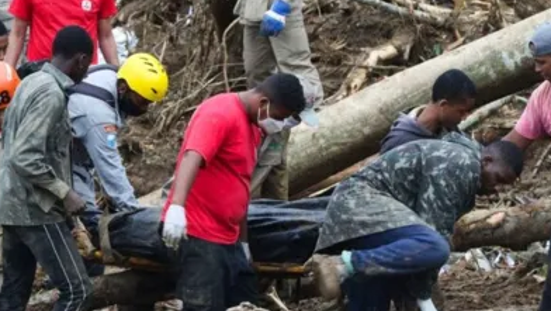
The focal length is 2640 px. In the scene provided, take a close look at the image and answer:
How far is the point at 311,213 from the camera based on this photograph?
550 inches

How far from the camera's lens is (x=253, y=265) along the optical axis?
13618 millimetres

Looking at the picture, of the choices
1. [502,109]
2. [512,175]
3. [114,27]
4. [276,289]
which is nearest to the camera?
[512,175]

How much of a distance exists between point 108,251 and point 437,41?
7.54 metres

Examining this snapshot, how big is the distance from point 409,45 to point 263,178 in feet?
20.5

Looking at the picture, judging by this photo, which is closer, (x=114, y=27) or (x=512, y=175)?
(x=512, y=175)

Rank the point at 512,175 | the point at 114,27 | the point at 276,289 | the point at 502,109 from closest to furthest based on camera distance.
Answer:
the point at 512,175
the point at 276,289
the point at 502,109
the point at 114,27

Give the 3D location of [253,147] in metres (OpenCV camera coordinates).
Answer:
(-0.11, -0.04, 13.18)

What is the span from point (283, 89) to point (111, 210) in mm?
1711

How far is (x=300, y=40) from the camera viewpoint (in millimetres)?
18330

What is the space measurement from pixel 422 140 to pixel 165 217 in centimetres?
128

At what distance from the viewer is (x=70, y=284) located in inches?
513

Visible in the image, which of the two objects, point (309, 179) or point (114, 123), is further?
point (309, 179)

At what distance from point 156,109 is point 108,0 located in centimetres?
372

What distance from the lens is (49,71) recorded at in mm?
13360

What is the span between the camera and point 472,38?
19.6 metres

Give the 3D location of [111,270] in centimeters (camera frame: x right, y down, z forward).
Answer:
(-94, 66, 1516)

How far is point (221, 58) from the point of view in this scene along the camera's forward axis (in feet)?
69.4

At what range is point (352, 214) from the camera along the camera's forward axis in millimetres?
12616

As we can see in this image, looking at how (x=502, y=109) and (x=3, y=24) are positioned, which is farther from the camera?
(x=502, y=109)

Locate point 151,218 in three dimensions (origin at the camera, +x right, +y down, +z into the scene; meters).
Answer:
(-0.63, 0.32, 13.41)

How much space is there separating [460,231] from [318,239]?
193cm

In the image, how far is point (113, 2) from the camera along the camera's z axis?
1748 cm
